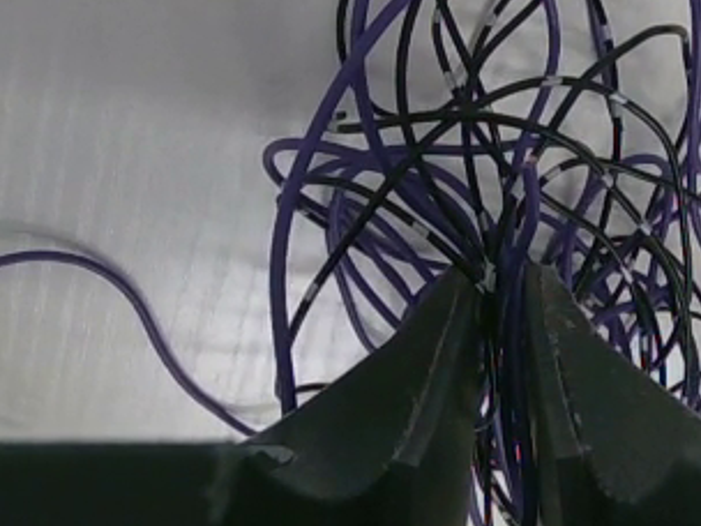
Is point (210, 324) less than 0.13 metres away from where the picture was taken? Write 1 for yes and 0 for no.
0
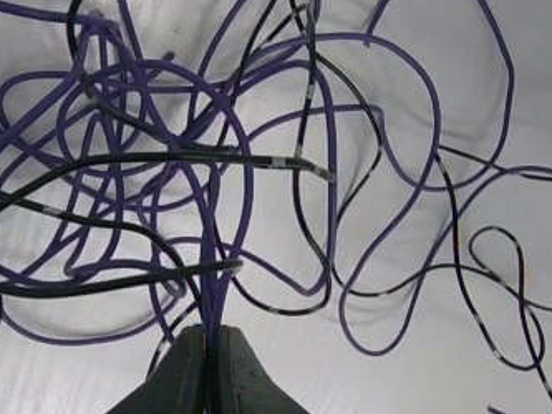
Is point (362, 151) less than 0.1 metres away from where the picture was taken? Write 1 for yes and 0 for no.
0
